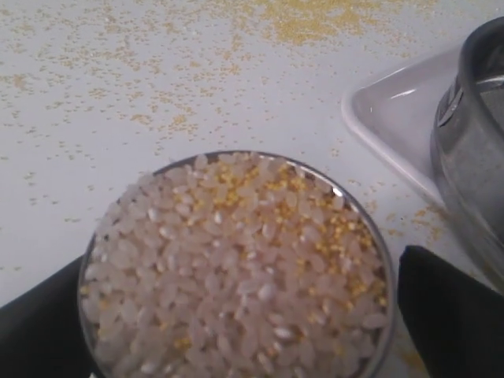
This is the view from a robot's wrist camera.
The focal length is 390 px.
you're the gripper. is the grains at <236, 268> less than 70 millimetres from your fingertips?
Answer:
Yes.
